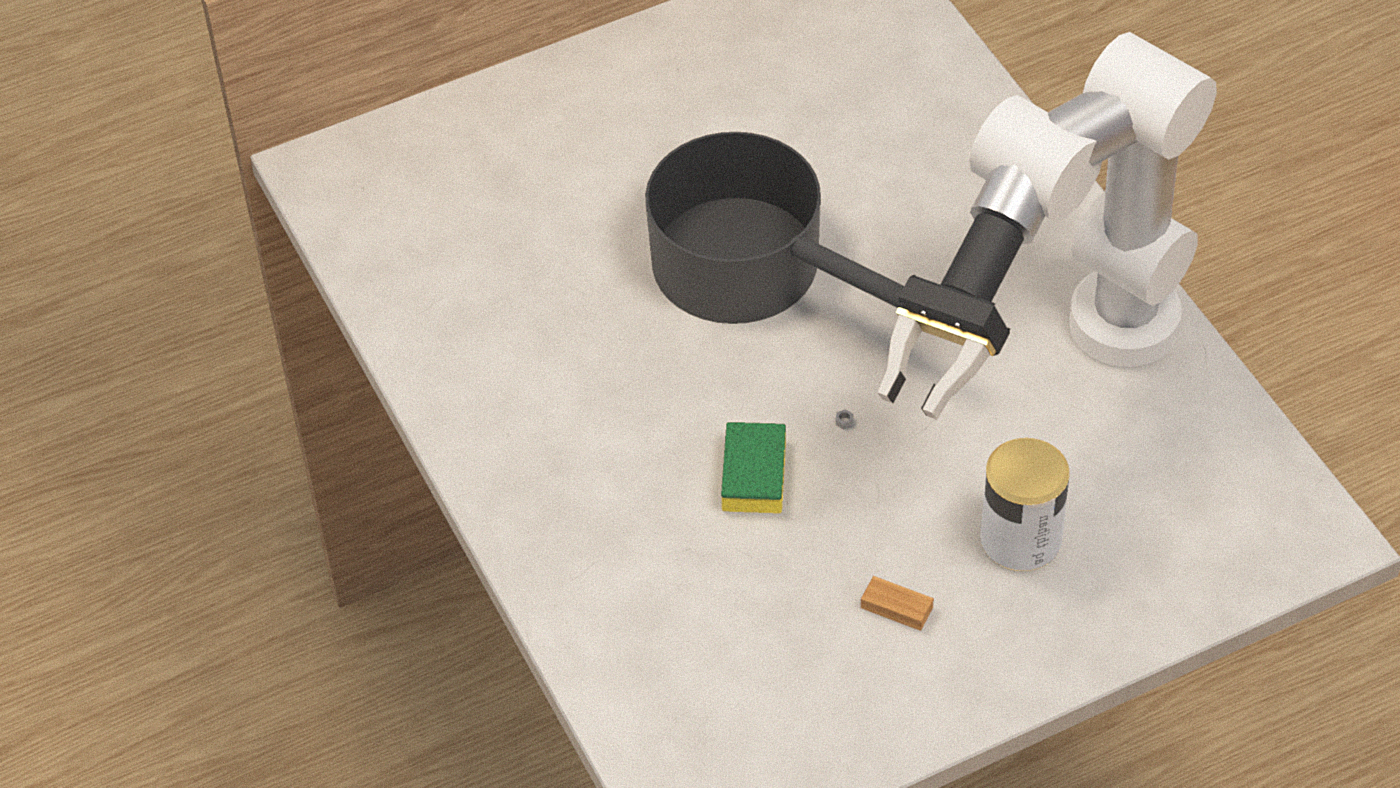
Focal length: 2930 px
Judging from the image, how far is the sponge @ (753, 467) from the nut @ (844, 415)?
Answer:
Around 0.12 m.
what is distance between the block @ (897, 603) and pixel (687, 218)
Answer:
Around 0.52 m.
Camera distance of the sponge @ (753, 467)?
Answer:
Around 2.70 m.
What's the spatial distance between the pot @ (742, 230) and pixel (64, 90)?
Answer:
Around 1.64 m.
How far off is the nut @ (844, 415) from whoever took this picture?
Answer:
Around 2.77 m.
